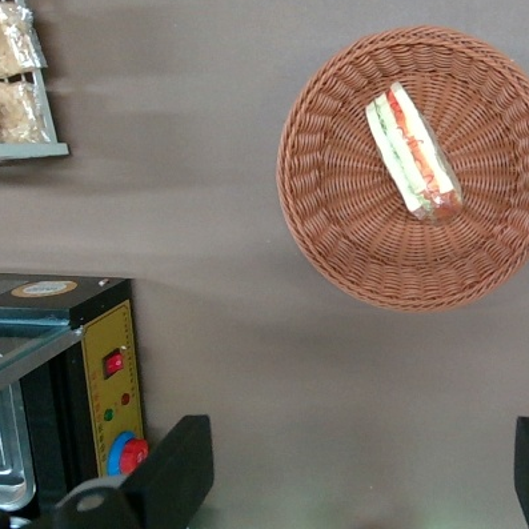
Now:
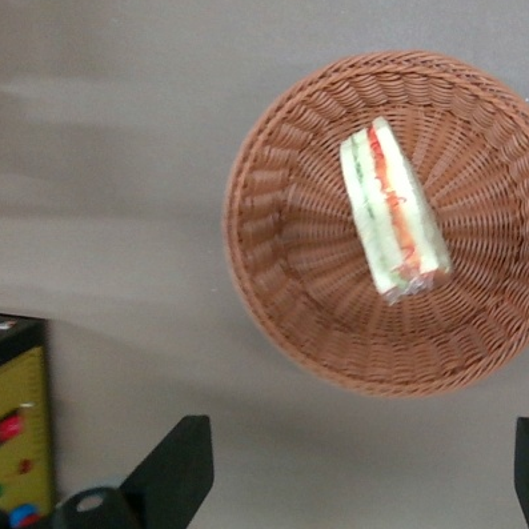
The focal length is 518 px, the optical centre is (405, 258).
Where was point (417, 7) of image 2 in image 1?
out of view
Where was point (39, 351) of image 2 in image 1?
[129, 303]
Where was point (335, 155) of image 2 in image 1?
[361, 117]
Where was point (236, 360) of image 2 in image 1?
[290, 299]
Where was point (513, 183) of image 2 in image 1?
[507, 128]
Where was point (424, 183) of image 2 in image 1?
[435, 132]
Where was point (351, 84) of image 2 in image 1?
[371, 58]
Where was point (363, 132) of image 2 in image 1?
[382, 96]
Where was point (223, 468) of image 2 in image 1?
[284, 394]
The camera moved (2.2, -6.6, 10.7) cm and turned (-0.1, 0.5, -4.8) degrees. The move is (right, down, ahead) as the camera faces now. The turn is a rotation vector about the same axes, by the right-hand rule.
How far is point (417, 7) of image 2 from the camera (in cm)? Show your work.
Match in image 1: out of view, so can't triangulate
Depth ≈ 43.9 cm
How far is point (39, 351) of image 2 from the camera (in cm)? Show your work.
Match in image 1: (129, 303)
Lens distortion: small
Without the rotation = (129, 303) rotated by (0.1, -0.5, 4.8) degrees = (120, 279)
Parallax in x = 120 − 39 = 81 px
Pixels from centre = 120 − 405 = -285 px
Depth = (focal length × move right − pixels from centre × move ahead) ÷ parallax = (518 × 2.2 − (-285) × 10.7) ÷ 81 = (1139.6 − (-3049.5)) ÷ 81 = 4189.1 ÷ 81 = 51.7 cm
